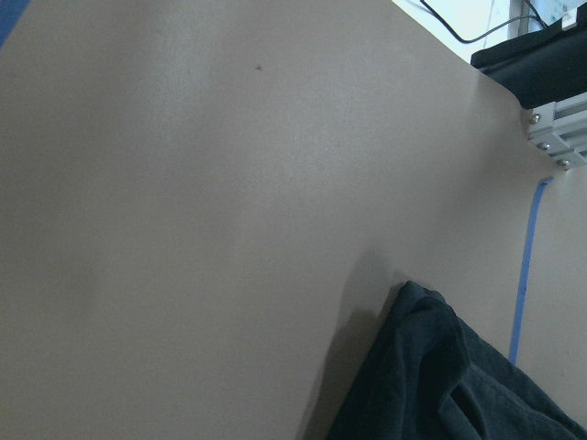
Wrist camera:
Query: the spot at pixel x=449, y=77 further than 20 inches from cam
Answer yes or no.
Result: no
Query: the spot at pixel x=167, y=327 further than 10 inches from cam
Answer yes or no.
Result: no
Query: the spot at pixel x=136, y=334 further than 5 inches from cam
Answer yes or no.
Result: yes
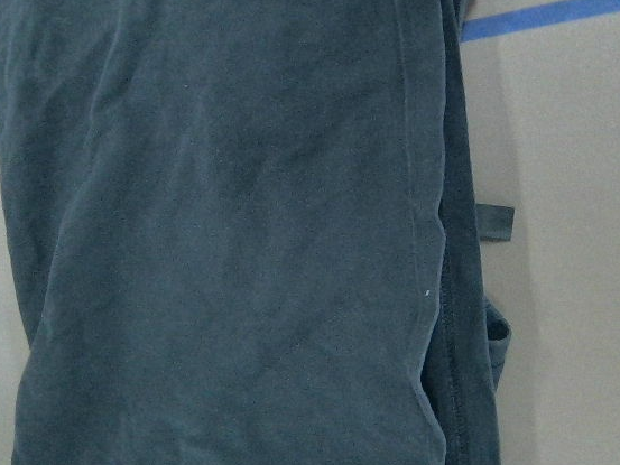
Query: the spot at pixel x=123, y=355 further than 30 inches from cam
Answer yes or no.
Result: no
Query: the spot at pixel x=308, y=78 further than 30 inches from cam
Answer yes or no.
Result: no
Query: the spot at pixel x=101, y=182 further than 18 inches from cam
Answer yes or no.
Result: no
